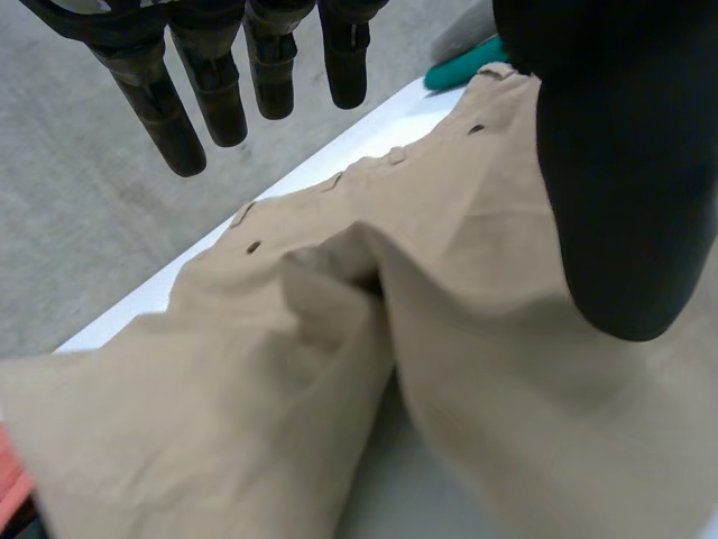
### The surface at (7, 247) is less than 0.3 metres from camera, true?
No.

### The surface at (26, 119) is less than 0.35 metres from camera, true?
No.

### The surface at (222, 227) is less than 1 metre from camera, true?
Yes.

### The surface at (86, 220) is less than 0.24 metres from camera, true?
No.

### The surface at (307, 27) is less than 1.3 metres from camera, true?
Yes.

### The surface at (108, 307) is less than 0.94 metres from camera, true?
Yes.

